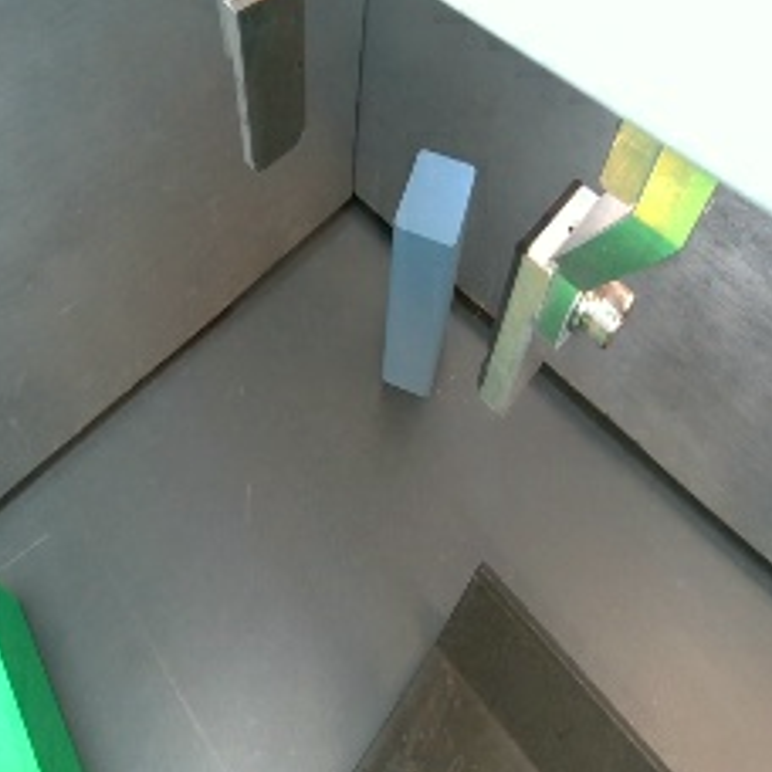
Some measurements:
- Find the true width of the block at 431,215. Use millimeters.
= 31
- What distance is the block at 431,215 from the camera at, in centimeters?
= 26.6
